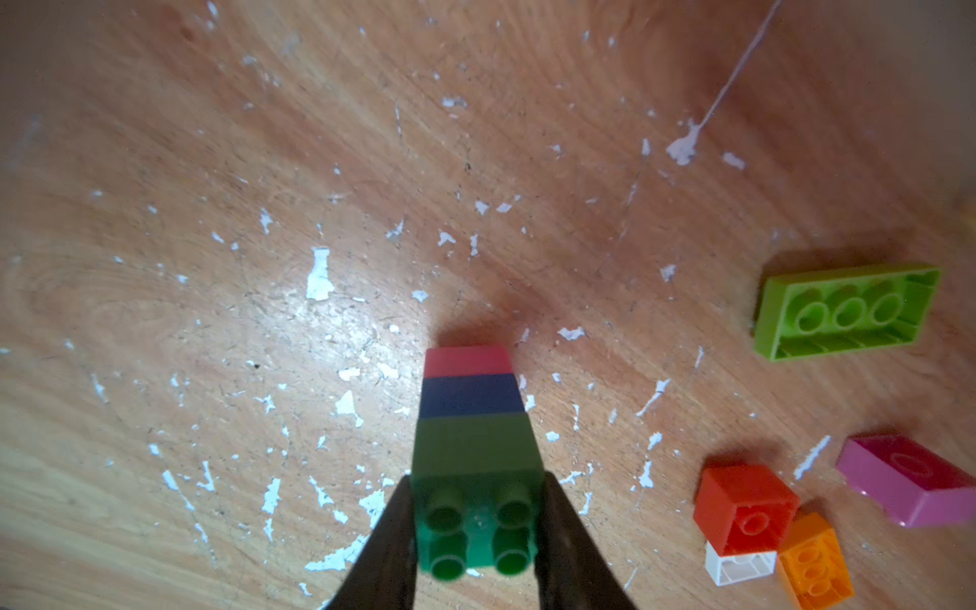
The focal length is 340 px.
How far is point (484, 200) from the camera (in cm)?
12.3
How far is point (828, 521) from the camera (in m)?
0.20
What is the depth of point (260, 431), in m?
0.15
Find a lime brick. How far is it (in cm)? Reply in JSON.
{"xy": [844, 312], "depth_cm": 14.1}
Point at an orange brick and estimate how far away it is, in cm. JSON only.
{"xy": [812, 561], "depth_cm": 18.8}
